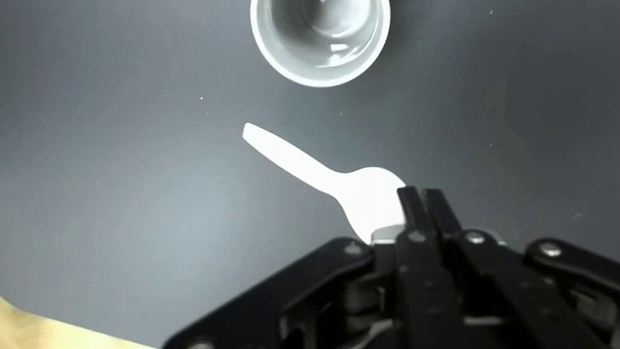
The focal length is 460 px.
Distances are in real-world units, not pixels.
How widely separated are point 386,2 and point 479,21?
157 millimetres

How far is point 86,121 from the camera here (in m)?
0.476

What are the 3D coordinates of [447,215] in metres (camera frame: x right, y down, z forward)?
(0.043, 0.013, 0.142)

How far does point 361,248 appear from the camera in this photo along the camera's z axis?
0.120m

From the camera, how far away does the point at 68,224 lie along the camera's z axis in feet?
1.760

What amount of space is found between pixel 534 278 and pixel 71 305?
619 millimetres

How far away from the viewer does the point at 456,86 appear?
411mm

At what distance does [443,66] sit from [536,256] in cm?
31.9

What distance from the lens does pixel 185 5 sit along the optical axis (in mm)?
412

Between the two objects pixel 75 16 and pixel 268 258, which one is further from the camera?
pixel 268 258

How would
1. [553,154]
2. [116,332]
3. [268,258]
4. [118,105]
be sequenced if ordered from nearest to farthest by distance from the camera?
[553,154] < [118,105] < [268,258] < [116,332]

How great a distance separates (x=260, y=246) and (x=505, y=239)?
265 mm

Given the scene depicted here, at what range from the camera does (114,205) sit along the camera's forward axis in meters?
0.517

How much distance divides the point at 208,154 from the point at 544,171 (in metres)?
0.336

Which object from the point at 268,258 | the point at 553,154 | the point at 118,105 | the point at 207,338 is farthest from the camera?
the point at 268,258

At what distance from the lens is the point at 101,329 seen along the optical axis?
607mm

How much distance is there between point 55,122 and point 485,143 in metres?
0.430

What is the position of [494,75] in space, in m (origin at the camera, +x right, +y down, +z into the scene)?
(0.167, -0.089, 0.402)

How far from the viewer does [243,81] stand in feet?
1.428

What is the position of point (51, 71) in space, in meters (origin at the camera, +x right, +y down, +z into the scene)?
(-0.249, -0.099, 0.458)

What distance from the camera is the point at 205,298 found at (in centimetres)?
56.2

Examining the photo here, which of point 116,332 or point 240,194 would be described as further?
point 116,332

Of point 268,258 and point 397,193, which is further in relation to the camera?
point 268,258
